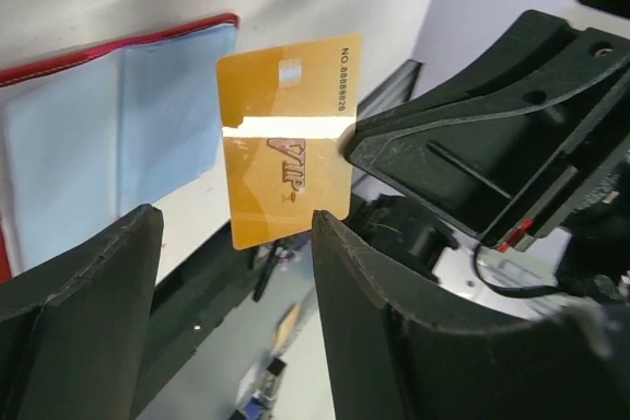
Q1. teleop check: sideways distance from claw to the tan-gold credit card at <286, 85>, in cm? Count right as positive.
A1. +1.7

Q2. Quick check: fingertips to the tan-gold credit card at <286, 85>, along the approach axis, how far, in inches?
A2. 1.7

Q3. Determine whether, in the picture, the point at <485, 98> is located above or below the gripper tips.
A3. above

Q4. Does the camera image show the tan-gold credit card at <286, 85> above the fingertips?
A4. yes

